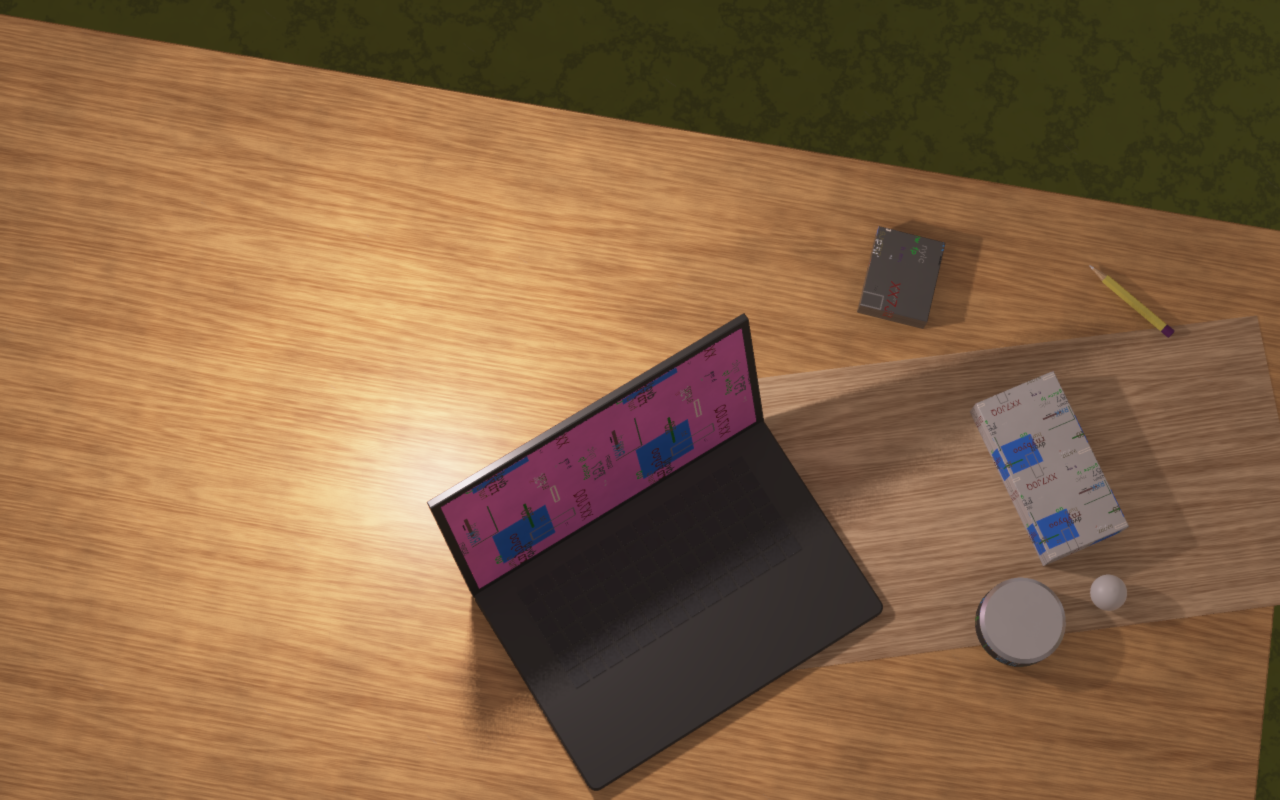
So how far away from us is the pencil at pixel x=1134, y=303 in this picture? Answer: 2.27 metres.
So how far away from us is the box at pixel x=1048, y=468 in this picture? Answer: 2.20 metres.
So how far away from us is point x=422, y=532 in this picture? Answer: 2.20 metres.
So how far away from us is the can at pixel x=1020, y=622 in this picture? Answer: 2.16 metres.
So how far away from us is the ball at pixel x=1108, y=592 in this picture? Answer: 2.17 metres.
